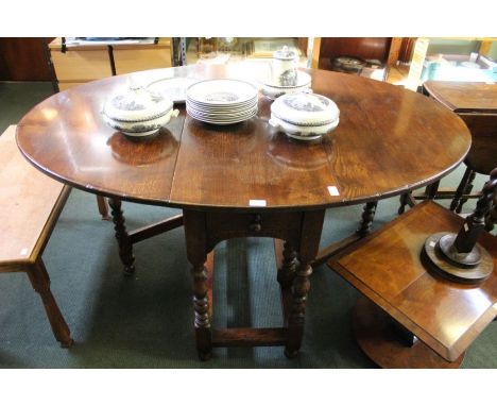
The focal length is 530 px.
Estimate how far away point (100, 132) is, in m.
1.91
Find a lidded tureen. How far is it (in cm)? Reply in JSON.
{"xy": [138, 112], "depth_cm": 178.2}
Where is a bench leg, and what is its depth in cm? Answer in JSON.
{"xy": [49, 303], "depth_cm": 213.4}
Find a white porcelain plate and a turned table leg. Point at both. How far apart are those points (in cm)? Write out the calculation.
White porcelain plate: pixel (221, 91), depth ≈ 206.4 cm
Turned table leg: pixel (199, 280), depth ≈ 195.2 cm
Offset in the image plane ≈ 71.9 cm
Depth offset = 206.4 − 195.2 = 11.2 cm
Straight-line distance = √(offset in the image plane² + depth offset²) = √(71.9² + 11.2²) = 72.8 cm
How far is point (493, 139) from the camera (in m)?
2.42
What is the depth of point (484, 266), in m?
1.94
